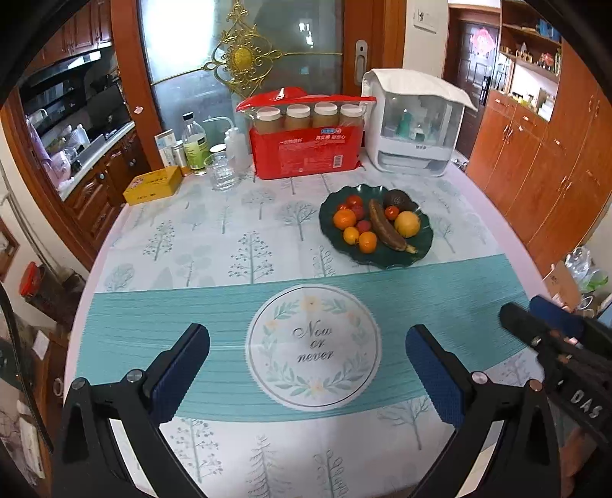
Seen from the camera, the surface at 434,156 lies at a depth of 0.539 metres.
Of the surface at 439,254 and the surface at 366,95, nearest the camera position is the surface at 439,254.
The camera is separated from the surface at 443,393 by 0.068 metres.
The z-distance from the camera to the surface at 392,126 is 0.509 metres.
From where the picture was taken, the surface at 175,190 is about 0.595 metres away.
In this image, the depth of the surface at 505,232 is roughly 0.471 metres.
